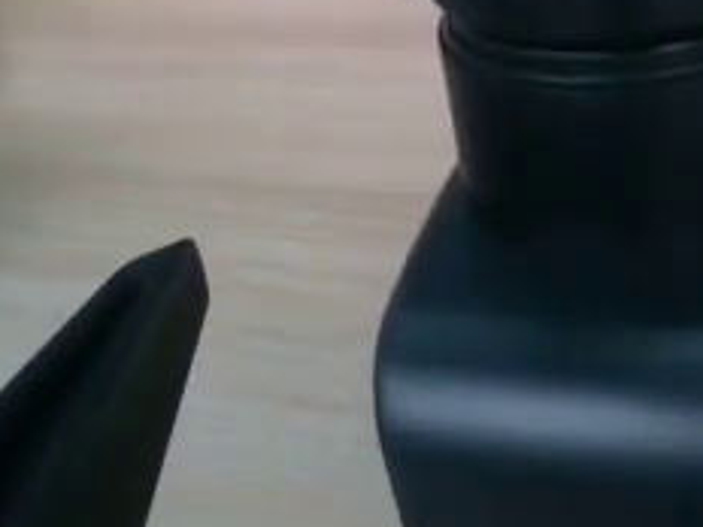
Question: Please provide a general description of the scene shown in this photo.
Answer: The photo is a close view of a pale surface with a faint, wood-like grain. A large, dark, smooth object with a rounded shoulder and a narrower upper section fills the right side, and a dark, tapered gripper finger extends in from the lower left.

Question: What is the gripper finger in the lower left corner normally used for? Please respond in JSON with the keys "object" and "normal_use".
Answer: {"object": "gripper finger", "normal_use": "grasping and holding objects"}

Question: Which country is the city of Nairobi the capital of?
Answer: Nairobi is the capital of Kenya.

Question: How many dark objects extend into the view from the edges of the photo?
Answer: Two dark objects extend into the view.

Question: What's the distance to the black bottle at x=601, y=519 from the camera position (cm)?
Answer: about 8.0 centimeters

